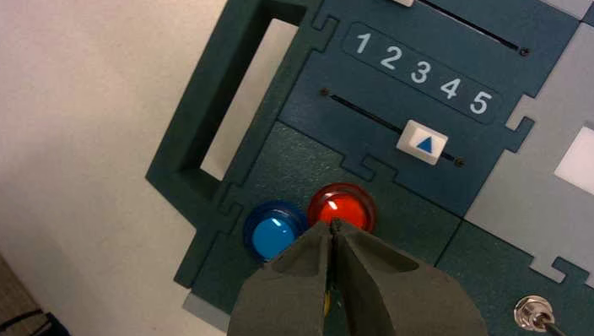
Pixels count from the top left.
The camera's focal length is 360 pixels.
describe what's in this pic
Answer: A gripper is reaching over a dark task board with a red button, a blue button, a slider marked 1 to 5 and a carrying handle, set on a light surface.
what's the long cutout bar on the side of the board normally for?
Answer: Carrying the board
Please identify which of point (x=299, y=123) and point (x=84, y=130) is nearest the camera.
Answer: point (x=299, y=123)
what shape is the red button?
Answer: Round
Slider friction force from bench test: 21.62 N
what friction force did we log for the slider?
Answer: The slider's logged friction force is 21.62 N.
Which is closer: point (x=229, y=151), the red button located at (x=340, y=206)?
Answer: the red button located at (x=340, y=206)
